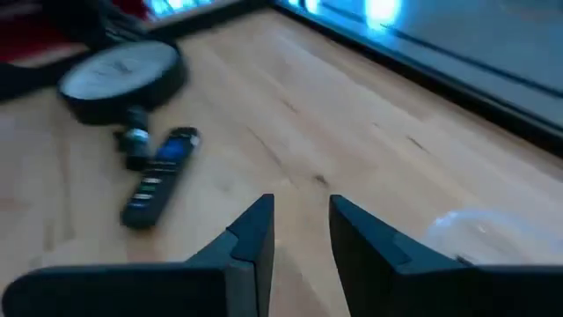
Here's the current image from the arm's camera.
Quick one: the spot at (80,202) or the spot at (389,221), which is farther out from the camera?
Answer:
the spot at (80,202)
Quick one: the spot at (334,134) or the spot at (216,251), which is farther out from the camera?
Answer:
the spot at (334,134)
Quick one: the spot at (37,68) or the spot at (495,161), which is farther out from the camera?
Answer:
the spot at (37,68)
